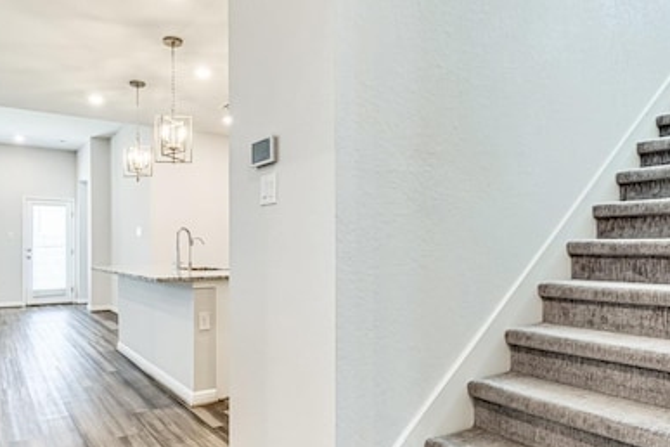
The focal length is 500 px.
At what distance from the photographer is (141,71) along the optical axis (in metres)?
4.38

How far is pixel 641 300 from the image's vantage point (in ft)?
6.48

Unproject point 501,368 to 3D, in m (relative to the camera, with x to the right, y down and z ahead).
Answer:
(0.68, 0.61, 2.10)

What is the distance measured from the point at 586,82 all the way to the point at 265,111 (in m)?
1.61

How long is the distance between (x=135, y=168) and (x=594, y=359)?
4.37 meters

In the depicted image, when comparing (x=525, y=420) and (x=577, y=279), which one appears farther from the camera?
(x=577, y=279)

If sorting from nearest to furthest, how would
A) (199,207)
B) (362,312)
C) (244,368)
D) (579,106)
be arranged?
(362,312) → (244,368) → (579,106) → (199,207)

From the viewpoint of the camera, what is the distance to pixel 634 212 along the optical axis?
242 centimetres

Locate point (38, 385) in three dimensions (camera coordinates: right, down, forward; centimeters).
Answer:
(-236, 129, 373)

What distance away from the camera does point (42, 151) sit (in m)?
8.87

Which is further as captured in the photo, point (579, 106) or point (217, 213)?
point (217, 213)

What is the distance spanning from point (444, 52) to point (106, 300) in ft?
25.2

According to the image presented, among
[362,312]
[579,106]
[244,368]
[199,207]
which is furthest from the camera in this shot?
[199,207]

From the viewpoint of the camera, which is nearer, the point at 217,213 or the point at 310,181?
the point at 310,181

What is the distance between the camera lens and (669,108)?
120 inches

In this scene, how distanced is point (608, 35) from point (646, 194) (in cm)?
83

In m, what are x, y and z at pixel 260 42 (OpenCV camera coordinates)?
(-0.31, -0.73, 2.07)

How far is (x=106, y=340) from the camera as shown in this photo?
18.1 ft

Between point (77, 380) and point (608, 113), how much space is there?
163 inches

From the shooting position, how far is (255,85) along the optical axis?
2090 millimetres

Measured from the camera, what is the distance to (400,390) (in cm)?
179

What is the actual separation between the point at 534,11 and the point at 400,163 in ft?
3.57

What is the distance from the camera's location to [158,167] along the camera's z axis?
660 centimetres
